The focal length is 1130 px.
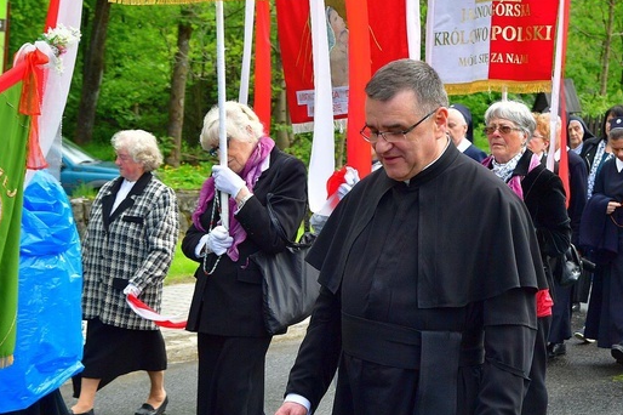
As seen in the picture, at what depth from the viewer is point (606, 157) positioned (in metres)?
10.9

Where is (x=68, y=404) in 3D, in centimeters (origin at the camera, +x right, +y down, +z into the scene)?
(-163, 132, 762)

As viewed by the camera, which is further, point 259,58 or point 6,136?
point 259,58

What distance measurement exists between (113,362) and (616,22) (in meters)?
17.1

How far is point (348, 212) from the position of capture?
3852 mm

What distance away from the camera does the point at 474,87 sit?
24.3ft

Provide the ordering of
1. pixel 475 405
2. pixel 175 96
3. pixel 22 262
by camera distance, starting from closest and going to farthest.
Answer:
pixel 475 405 < pixel 22 262 < pixel 175 96

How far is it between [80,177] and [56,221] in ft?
38.2

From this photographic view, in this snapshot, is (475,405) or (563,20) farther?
(563,20)

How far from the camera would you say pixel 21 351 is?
5.78 m

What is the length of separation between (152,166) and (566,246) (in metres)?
2.58

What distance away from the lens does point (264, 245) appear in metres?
5.30

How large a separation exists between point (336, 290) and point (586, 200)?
711 cm

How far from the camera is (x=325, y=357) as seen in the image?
3835 millimetres

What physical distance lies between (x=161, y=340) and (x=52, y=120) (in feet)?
8.41

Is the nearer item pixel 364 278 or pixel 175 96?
pixel 364 278

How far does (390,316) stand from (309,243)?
2.22 metres

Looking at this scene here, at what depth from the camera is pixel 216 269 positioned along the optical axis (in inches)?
215

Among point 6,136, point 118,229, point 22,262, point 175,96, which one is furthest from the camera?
point 175,96

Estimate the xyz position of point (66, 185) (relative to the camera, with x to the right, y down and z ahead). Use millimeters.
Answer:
(-3747, -342, 17416)

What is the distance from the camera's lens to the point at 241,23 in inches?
800

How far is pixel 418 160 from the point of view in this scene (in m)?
3.52

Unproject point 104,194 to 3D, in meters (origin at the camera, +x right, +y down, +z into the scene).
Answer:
(-1.30, -0.08, 7.17)
